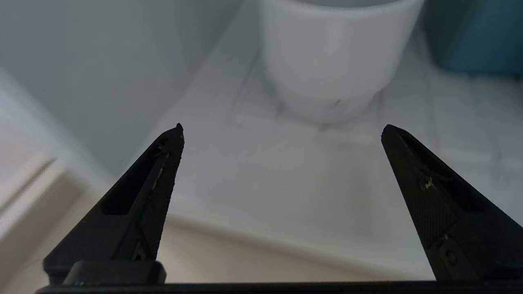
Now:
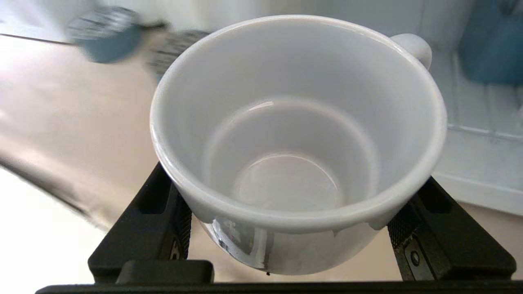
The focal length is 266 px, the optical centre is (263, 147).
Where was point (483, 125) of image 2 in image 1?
[477, 148]
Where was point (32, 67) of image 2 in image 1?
out of view
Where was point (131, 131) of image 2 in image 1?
out of view
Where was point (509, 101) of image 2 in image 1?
[514, 102]
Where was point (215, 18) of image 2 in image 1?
out of view
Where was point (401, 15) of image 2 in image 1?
out of view
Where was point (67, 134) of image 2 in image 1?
out of view
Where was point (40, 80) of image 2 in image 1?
out of view
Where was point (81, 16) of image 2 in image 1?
out of view
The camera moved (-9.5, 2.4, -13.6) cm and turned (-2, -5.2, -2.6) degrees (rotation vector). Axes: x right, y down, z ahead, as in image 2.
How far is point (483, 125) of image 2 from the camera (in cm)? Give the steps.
Same point in image 1: (477, 148)
Lens distortion: small
Without the rotation = (477, 148) rotated by (2, 5.2, 2.6) degrees = (520, 150)
Shift in x = 520 - 483 = 37 px
Pixels from centre = 520 - 263 = 257 px
Depth = (focal length · move right - pixels from centre · move ahead) / shift = (266 · (-9.5) - 257 · (-13.6)) / 37 = (-2527 - (-3495.2)) / 37 = 968.2 / 37 = 26.2 cm
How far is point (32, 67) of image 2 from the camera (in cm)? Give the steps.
Same point in image 1: out of view, so can't triangulate
Estimated depth ≈ 60.5 cm
